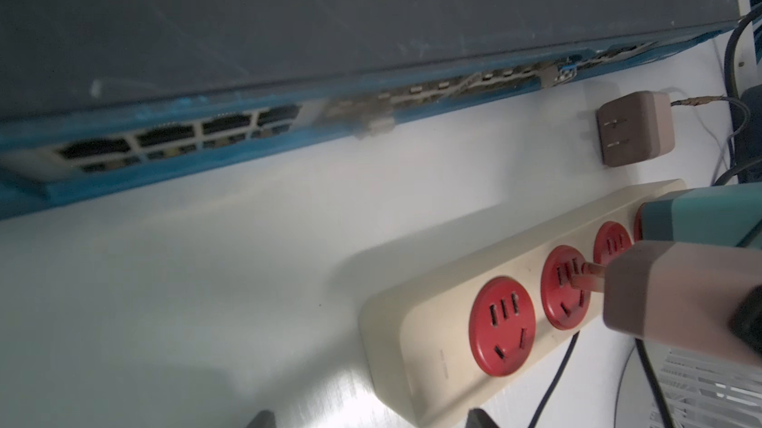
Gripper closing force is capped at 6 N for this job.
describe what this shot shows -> A cream power strip with red outlets lies on a white surface with plugs and cables around it, near a dark box with blue edges and a row of ports.
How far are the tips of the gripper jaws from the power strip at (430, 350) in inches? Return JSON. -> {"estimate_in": 1.2}
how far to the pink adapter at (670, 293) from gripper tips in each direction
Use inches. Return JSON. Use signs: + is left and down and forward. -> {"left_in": -3.8, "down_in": -1.2, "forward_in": 0.8}
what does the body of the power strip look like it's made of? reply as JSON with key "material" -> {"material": "plastic"}
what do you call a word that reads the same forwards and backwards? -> It's called a palindrome.
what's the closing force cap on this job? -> The gripper closing force is capped at 6 N.
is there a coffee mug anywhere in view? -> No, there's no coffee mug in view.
